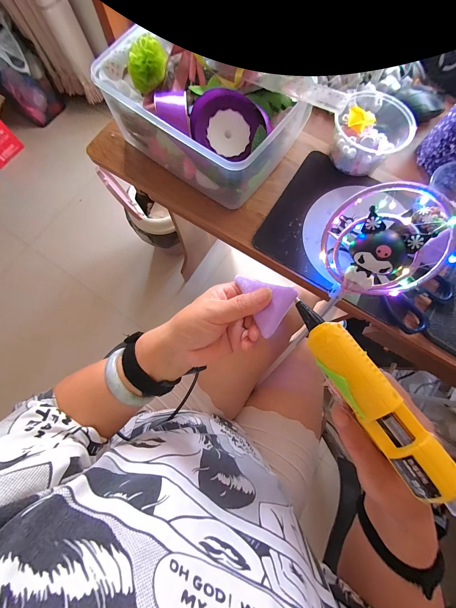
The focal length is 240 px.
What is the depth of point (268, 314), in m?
0.229
